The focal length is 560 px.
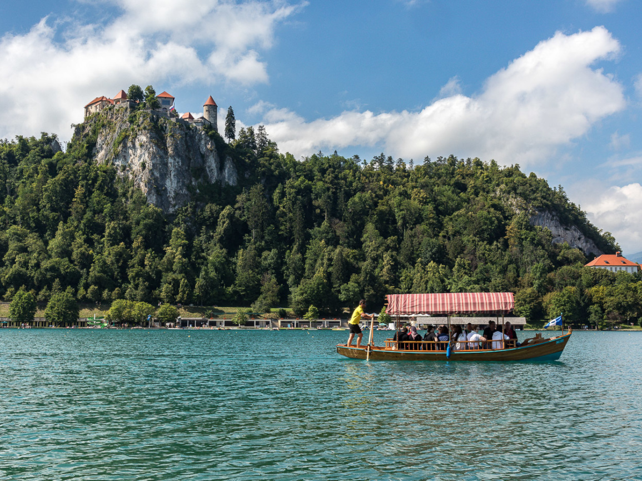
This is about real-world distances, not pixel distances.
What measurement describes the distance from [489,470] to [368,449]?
400cm

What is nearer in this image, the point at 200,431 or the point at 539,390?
the point at 200,431

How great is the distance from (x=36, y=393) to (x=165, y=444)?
15.1 metres

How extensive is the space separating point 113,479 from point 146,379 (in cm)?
2253

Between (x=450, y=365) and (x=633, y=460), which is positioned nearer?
(x=633, y=460)

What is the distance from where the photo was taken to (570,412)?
84.6 ft

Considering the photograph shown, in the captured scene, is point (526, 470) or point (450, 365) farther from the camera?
point (450, 365)

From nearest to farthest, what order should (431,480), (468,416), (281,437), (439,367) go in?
(431,480)
(281,437)
(468,416)
(439,367)

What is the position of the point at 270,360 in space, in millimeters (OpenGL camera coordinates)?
(-4671, -11136, -51701)

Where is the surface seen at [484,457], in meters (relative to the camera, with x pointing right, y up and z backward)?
(5.22, -6.94, -18.01)

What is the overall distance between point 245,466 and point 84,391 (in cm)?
1818

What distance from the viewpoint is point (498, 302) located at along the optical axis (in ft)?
149

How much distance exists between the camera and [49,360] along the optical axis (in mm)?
50943

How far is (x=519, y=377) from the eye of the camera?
3783 cm

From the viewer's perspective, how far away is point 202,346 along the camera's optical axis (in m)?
74.4

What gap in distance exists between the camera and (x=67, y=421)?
75.4 ft

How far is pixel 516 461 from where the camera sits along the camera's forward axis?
697 inches

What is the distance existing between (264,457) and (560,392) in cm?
2068

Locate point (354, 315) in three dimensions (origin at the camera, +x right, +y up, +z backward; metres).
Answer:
(2.68, -6.04, -45.17)

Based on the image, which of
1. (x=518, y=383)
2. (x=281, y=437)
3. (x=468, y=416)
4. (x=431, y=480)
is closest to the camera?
(x=431, y=480)

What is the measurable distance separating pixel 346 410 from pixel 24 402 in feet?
52.1

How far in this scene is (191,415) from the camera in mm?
24292

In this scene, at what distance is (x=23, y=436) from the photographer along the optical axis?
66.9 ft
